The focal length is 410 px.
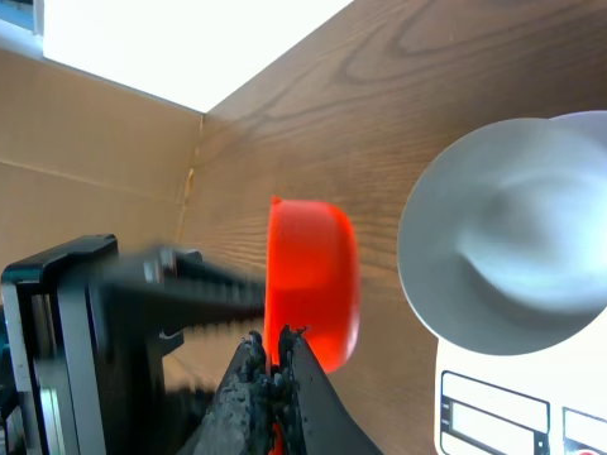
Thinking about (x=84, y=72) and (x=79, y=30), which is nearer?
(x=79, y=30)

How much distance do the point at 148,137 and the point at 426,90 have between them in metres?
0.676

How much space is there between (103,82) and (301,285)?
35.20 inches

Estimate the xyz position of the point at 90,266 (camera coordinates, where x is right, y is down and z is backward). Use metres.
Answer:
(-0.068, 0.012, -0.124)

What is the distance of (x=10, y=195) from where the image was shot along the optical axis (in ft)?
2.394

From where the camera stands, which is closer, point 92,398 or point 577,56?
point 92,398

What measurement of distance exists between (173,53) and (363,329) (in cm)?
58.9

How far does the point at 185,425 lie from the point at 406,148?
309mm

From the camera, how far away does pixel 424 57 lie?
39.6 cm

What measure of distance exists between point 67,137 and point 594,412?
890mm

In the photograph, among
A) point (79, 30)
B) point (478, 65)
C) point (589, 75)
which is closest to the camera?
point (589, 75)

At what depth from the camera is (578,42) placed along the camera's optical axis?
0.284 meters

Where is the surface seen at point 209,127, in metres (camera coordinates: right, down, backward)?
(-0.210, -0.224, -0.896)

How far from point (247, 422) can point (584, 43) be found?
326mm

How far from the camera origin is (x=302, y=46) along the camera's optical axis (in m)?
0.602

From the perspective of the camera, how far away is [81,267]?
0.123 meters

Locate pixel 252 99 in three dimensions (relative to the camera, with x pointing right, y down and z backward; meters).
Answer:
(-0.092, -0.229, -0.724)

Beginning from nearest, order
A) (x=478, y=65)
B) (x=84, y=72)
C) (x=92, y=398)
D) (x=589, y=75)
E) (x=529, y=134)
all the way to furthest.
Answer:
1. (x=92, y=398)
2. (x=529, y=134)
3. (x=589, y=75)
4. (x=478, y=65)
5. (x=84, y=72)

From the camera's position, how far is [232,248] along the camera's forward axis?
66.5 cm

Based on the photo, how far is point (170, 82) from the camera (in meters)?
0.821

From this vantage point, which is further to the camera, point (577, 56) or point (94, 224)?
point (94, 224)

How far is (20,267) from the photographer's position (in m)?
0.115

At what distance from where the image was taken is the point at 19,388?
0.118 metres
